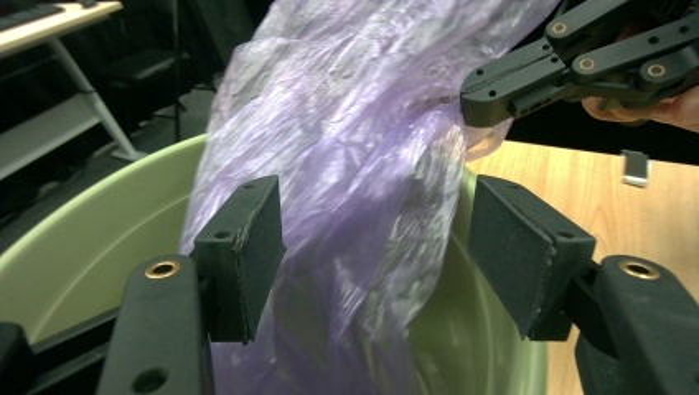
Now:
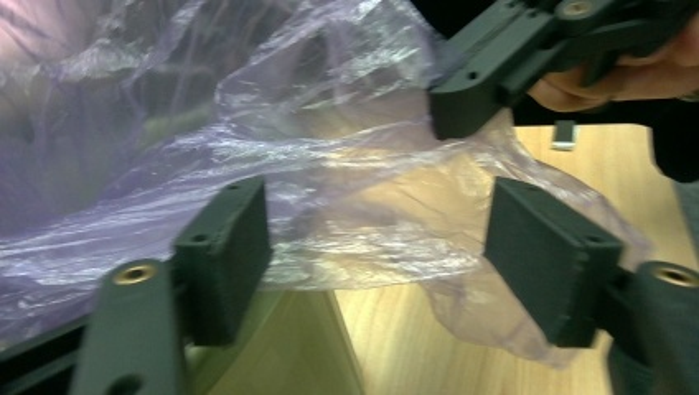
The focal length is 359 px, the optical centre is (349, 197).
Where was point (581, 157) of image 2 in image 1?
[654, 196]
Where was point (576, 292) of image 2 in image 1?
on the gripper
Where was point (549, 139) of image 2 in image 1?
[620, 171]
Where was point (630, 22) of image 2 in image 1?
moved
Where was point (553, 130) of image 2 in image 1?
[623, 162]
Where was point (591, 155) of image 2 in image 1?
[666, 196]
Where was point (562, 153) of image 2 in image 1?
[635, 189]
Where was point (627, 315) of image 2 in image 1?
on the gripper
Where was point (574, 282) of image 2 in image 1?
on the gripper
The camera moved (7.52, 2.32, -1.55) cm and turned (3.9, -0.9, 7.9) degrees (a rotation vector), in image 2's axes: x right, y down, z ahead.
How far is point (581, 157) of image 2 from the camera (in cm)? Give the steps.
In image 1: (654, 196)
Lens distortion: small
With the camera's turn undone = (654, 196) rotated by (-3.9, 0.9, -7.9) degrees = (662, 178)
Shift in x = 662 - 581 = 81 px
Pixels from centre = 662 - 349 = 313 px
Depth = (focal length × move right - pixels from centre × move ahead) / shift = (359 × 7.52 - 313 × (-1.55)) / 81 = (2699.68 - (-485.15)) / 81 = 3184.83 / 81 = 39.3 cm
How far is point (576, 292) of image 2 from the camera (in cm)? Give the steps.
In image 1: it moves with the camera, so can't triangulate
Depth ≈ 6.6 cm
